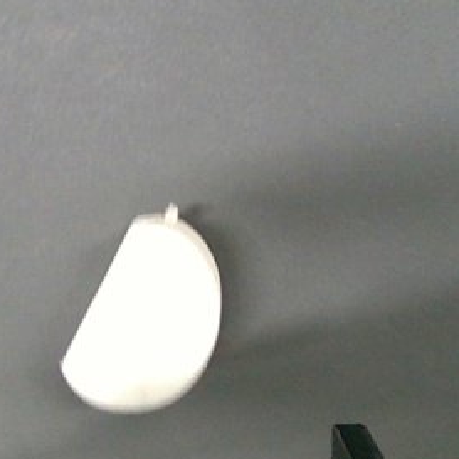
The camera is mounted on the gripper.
Planning a pinch grasp on the bun at (145, 313): how wide is it in mm?
=> 45
Figure out the length of the bun at (145, 313). (in mm)
=> 69
